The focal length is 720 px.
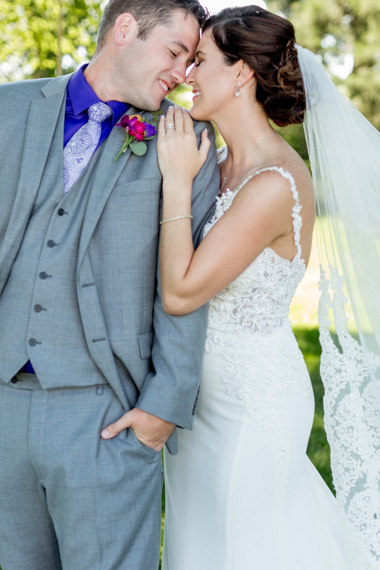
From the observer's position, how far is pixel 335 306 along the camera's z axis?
249 centimetres

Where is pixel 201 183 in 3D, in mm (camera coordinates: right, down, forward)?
(33, -300, 2124)

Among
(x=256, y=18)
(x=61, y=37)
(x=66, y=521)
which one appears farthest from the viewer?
(x=61, y=37)

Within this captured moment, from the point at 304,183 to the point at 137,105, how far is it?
0.60m

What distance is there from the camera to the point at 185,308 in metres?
2.01

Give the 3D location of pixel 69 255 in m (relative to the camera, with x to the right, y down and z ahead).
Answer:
(-0.33, -0.08, 1.94)

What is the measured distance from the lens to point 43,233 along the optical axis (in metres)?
1.97

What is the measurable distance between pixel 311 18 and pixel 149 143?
15.9 metres

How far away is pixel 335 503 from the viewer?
8.41 ft

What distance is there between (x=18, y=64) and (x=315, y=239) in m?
11.6

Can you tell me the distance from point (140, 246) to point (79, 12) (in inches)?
408

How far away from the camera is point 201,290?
203 cm

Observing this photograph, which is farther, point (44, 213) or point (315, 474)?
point (315, 474)

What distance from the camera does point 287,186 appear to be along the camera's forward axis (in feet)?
7.39

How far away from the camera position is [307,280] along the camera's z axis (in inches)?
388

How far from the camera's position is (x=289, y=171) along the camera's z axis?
7.59ft

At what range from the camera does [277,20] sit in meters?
2.34

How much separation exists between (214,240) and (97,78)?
613 mm

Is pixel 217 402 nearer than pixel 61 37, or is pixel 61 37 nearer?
pixel 217 402

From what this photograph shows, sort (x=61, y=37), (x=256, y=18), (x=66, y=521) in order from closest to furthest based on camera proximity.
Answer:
(x=66, y=521) → (x=256, y=18) → (x=61, y=37)

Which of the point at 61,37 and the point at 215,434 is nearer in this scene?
the point at 215,434

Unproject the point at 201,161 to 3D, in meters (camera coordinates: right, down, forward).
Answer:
(0.03, -0.36, 2.10)

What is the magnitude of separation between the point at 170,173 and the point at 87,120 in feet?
1.07
